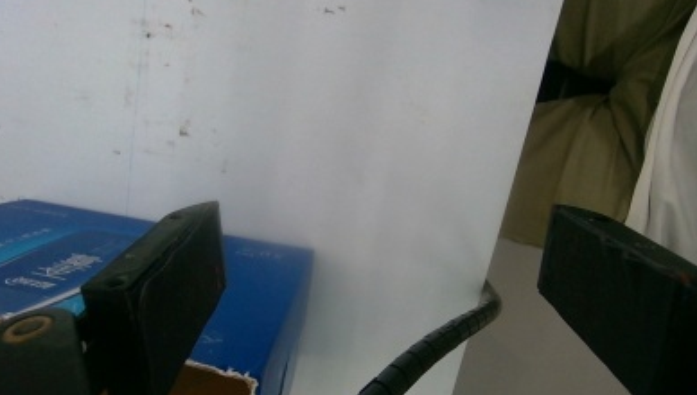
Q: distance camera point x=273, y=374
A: 19.4 cm
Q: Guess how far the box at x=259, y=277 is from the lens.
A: 25.3 cm
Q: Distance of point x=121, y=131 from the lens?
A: 30.3 cm
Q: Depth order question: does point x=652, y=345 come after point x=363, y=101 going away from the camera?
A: no
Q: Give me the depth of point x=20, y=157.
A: 31.1 cm
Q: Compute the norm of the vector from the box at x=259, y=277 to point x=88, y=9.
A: 23.9 cm
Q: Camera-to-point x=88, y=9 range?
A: 28.8 cm
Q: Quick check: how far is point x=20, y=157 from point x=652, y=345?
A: 40.5 cm
